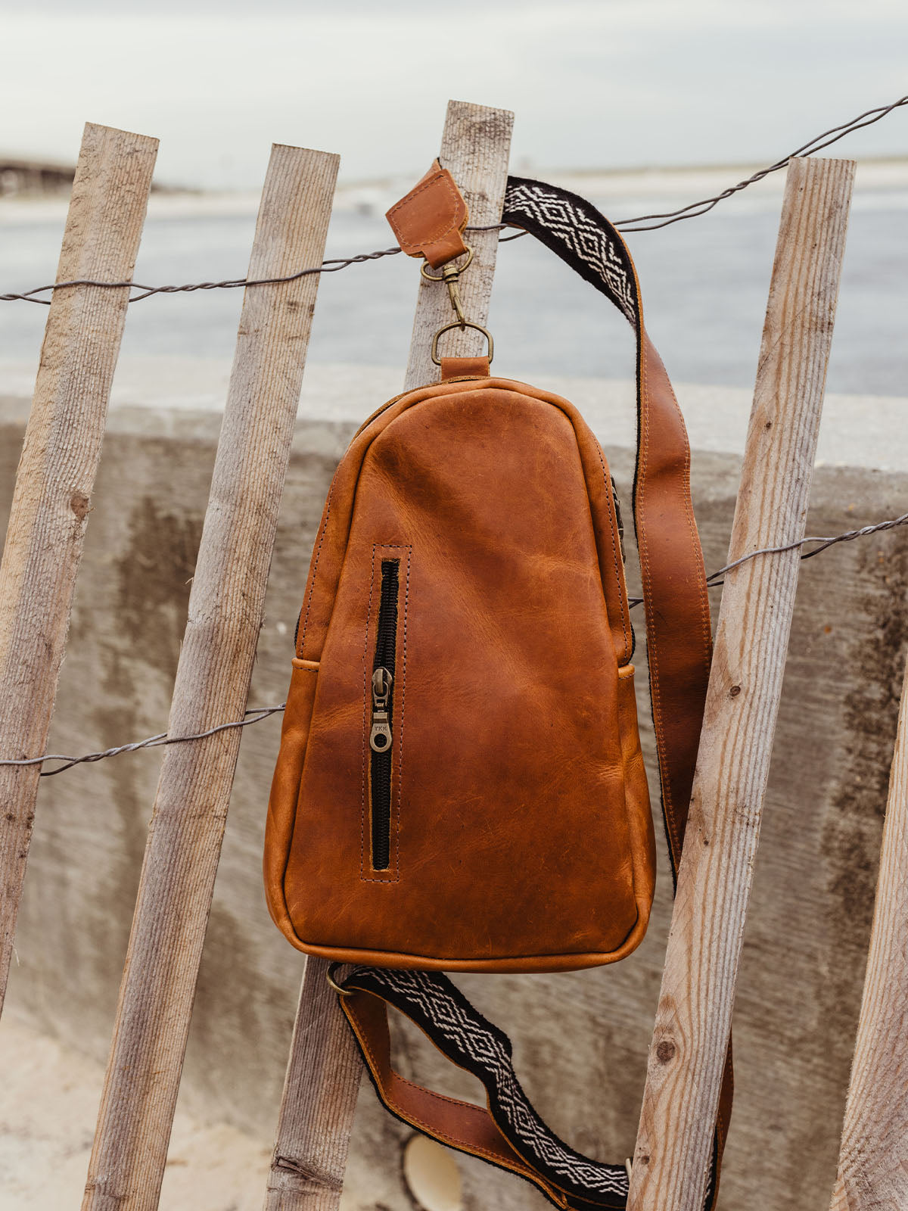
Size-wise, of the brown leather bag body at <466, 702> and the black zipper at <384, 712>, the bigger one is the brown leather bag body.
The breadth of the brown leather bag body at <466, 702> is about 16.8 centimeters.
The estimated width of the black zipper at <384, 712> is 1.0 centimeters.
